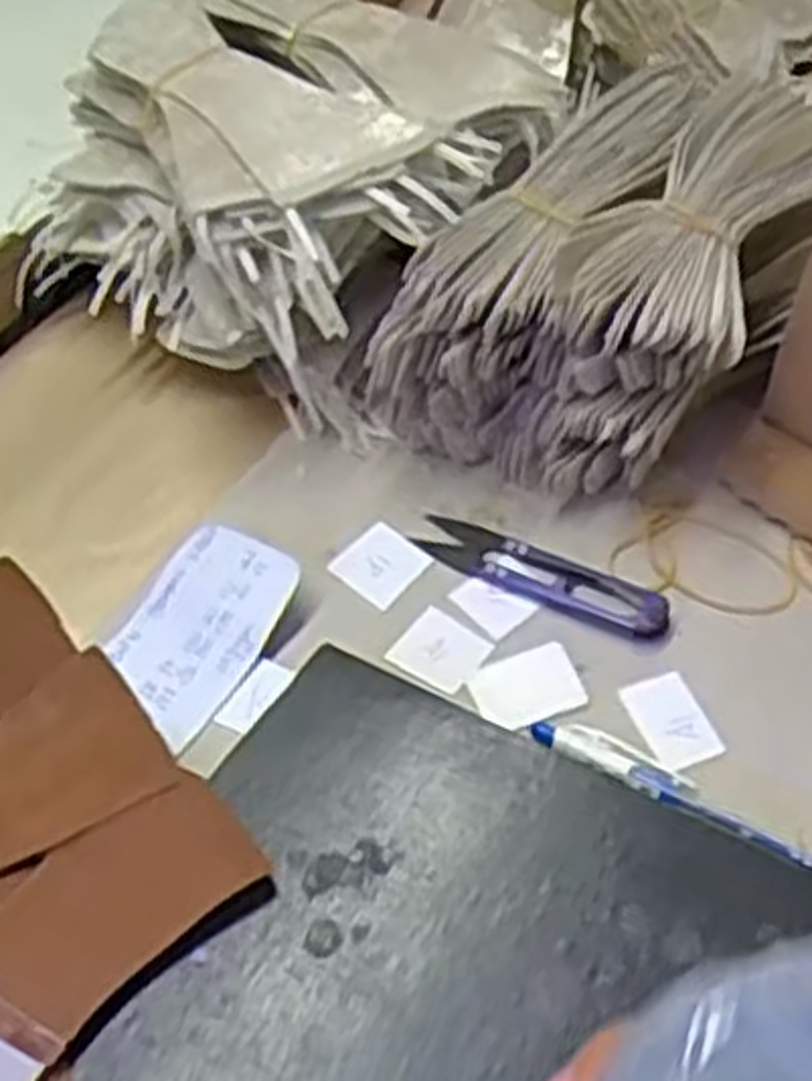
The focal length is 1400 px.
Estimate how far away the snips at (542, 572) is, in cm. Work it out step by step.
Edges: (420, 535), (671, 627)
True size ~ 9.8 cm
Size in pixels = sqrt((671 - 420)**2 + (627 - 535)**2) = 267 px
Depth = focal length * true size / size in pixels = 1400 * 9.8 / 267 = 51.4 cm
